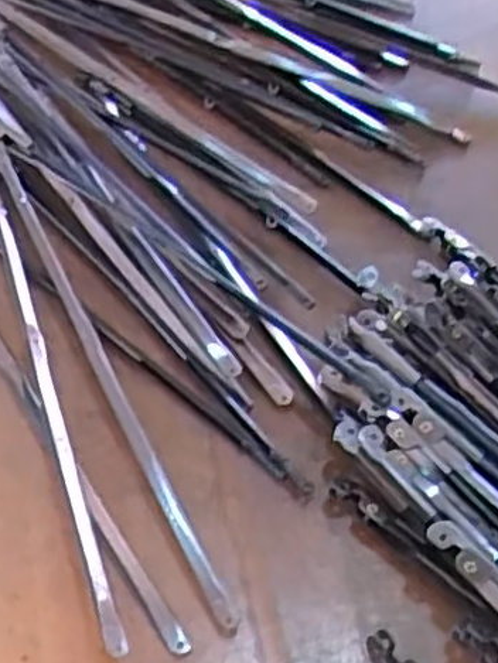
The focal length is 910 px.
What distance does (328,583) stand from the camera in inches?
8.71

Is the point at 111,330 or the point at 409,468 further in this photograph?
the point at 111,330

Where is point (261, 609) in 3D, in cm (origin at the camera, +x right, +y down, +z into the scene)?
(0.3, 6.8, 21.6)

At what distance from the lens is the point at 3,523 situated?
227 mm

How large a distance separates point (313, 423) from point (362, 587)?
0.051m

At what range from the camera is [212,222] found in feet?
0.949

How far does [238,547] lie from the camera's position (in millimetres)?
228

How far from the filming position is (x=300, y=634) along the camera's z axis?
21.3cm

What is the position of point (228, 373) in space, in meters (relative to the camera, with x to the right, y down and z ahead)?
(-0.006, 0.012, 0.254)

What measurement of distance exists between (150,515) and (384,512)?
6.0 cm

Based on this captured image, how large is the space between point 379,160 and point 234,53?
7.1 centimetres

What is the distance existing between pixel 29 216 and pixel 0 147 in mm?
30

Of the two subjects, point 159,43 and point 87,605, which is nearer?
point 87,605

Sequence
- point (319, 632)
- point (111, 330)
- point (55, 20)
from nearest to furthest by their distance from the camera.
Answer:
point (319, 632) < point (111, 330) < point (55, 20)

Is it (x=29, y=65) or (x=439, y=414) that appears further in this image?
(x=29, y=65)

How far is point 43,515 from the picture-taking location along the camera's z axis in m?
0.229

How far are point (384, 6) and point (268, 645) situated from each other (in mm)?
273

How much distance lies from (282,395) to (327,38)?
16.8cm

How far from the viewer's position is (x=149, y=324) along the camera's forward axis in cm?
26.7

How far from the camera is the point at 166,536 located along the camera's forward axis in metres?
0.227

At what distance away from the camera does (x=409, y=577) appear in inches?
8.75

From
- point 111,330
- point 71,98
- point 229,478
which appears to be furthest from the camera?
point 71,98

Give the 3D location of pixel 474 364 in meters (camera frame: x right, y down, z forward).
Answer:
(0.060, 0.009, 0.239)
